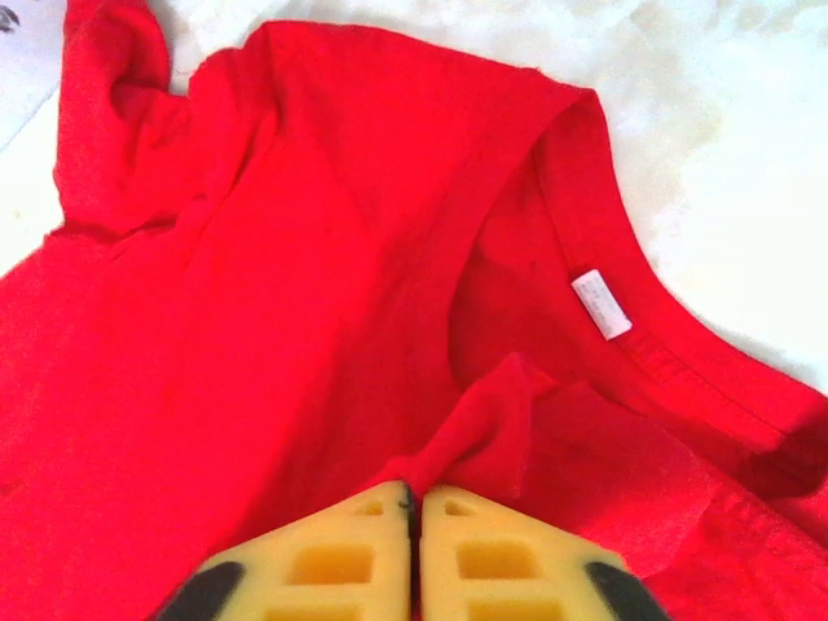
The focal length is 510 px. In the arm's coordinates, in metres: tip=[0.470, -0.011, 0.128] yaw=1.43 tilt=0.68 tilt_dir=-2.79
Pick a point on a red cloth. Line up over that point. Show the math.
Red cloth: pixel (300, 298)
Spot straight below the gripper: (518, 444)
Offset right in the picture ~ -0.095 m
Offset up in the picture ~ 0.062 m
Picture right, in the arm's axes = (cos(yaw), sin(yaw)) = (cos(1.43), sin(1.43)) = (0.140, 0.990)
Picture up, in the arm's axes = (-sin(yaw), cos(yaw)) = (-0.990, 0.140)
Move = offset right * picture right + offset up * picture up = -0.095 * (0.140, 0.990) + 0.062 * (-0.990, 0.140) = (-0.075, -0.085) m
Goal = tip + move = (0.470, -0.011) + (-0.075, -0.085) = (0.395, -0.096) m
Distance to move = sqrt((-0.075)**2 + (-0.085)**2) = 0.113 m
Lined up already (within 0.02 m)? 0.113 >= 0.02, so no
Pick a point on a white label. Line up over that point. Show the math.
White label: pixel (590, 287)
Spot straight below the gripper: (518, 444)
Offset right in the picture ~ 0.030 m
Offset up in the picture ~ 0.059 m
Picture right, in the arm's axes = (cos(yaw), sin(yaw)) = (cos(1.43), sin(1.43)) = (0.140, 0.990)
Picture up, in the arm's axes = (-sin(yaw), cos(yaw)) = (-0.990, 0.140)
Move = offset right * picture right + offset up * picture up = 0.030 * (0.140, 0.990) + 0.059 * (-0.990, 0.140) = (-0.054, 0.038) m
Goal = tip + move = (0.470, -0.011) + (-0.054, 0.038) = (0.416, 0.027) m
Distance to move = sqrt((-0.054)**2 + 0.038**2) = 0.066 m
Lined up already (within 0.02 m)? 0.066 >= 0.02, so no
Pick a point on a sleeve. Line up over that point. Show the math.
Sleeve: pixel (122, 128)
Spot straight below the gripper: (518, 444)
Offset right in the picture ~ -0.183 m
Offset up in the picture ~ 0.149 m
Picture right, in the arm's axes = (cos(yaw), sin(yaw)) = (cos(1.43), sin(1.43)) = (0.140, 0.990)
Picture up, in the arm's axes = (-sin(yaw), cos(yaw)) = (-0.990, 0.140)
Move = offset right * picture right + offset up * picture up = -0.183 * (0.140, 0.990) + 0.149 * (-0.990, 0.140) = (-0.173, -0.160) m
Goal = tip + move = (0.470, -0.011) + (-0.173, -0.160) = (0.297, -0.171) m
Distance to move = sqrt((-0.173)**2 + (-0.160)**2) = 0.236 m
Lined up already (within 0.02 m)? 0.236 >= 0.02, so no
